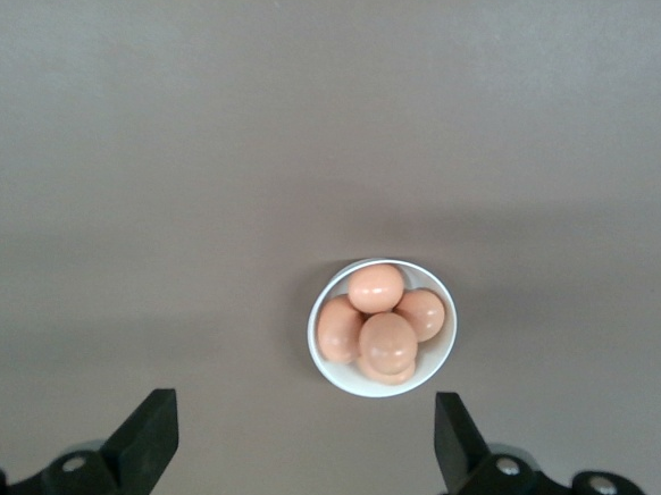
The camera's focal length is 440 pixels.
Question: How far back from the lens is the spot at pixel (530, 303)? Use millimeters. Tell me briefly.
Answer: Roughly 396 millimeters from the viewpoint.

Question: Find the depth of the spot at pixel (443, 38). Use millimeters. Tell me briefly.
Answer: Looks like 332 millimeters.

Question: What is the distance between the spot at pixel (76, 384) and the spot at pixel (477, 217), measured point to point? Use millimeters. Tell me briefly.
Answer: The distance is about 375 millimeters.

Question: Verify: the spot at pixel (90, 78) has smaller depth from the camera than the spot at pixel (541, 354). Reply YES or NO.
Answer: YES

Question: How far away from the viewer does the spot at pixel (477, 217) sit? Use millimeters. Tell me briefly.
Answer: Roughly 372 millimeters from the viewpoint.

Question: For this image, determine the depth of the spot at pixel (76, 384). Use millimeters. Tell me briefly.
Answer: Approximately 385 millimeters.

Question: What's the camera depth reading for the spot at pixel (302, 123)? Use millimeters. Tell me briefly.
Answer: About 342 millimeters from the camera.

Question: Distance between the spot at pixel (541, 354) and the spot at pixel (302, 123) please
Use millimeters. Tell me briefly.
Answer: approx 305 millimeters

